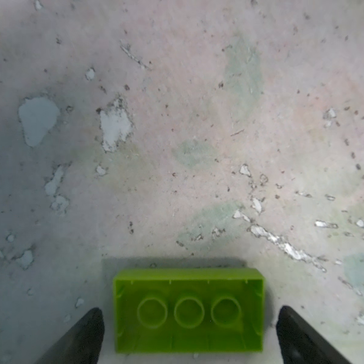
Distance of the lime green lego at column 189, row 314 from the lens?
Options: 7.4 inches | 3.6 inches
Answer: 3.6 inches
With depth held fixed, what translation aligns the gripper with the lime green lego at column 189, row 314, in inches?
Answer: 0.0 inches right and 0.2 inches up
